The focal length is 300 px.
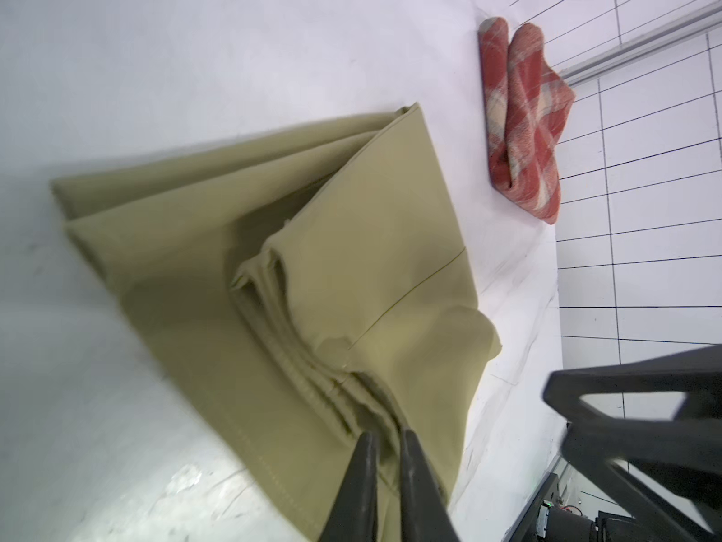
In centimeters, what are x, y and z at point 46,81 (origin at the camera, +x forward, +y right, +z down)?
(10.2, -9.9, -5.6)

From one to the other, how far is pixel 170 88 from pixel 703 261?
0.792m

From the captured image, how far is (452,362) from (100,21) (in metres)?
0.229

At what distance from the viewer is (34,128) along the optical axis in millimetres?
99

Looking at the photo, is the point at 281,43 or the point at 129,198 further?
the point at 281,43

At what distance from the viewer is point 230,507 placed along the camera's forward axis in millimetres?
133

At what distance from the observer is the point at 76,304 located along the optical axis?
104 millimetres

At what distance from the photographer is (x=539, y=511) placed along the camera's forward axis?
0.407 meters

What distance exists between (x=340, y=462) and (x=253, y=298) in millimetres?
95

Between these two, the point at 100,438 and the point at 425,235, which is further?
the point at 425,235

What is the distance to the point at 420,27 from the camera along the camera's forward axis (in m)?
0.274

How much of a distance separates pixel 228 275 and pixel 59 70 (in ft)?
0.263

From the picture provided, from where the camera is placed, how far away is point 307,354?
13.8 cm

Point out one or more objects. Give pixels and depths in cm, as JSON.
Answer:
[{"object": "plaid skirt", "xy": [527, 122], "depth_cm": 37.1}, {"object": "olive skirt", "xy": [354, 225], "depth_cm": 15.6}]

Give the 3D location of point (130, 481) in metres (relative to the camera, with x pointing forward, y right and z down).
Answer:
(0.110, -0.080, 0.069)

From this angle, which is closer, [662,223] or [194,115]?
[194,115]

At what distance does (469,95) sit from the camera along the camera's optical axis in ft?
1.138

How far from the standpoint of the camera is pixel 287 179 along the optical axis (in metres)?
0.142
